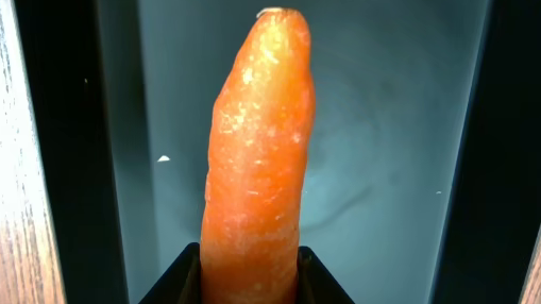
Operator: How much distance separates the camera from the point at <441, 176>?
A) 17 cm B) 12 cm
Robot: A
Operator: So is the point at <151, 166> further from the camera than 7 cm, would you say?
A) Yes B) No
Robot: A
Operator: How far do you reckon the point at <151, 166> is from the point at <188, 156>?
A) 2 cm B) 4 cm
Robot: A
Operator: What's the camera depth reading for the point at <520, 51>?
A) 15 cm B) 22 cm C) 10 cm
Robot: A
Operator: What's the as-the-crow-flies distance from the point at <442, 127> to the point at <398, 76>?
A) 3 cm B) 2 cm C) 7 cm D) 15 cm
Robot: A
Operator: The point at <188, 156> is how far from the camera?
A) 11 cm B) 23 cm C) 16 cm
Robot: C
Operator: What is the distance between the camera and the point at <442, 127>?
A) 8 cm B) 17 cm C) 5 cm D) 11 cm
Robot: B
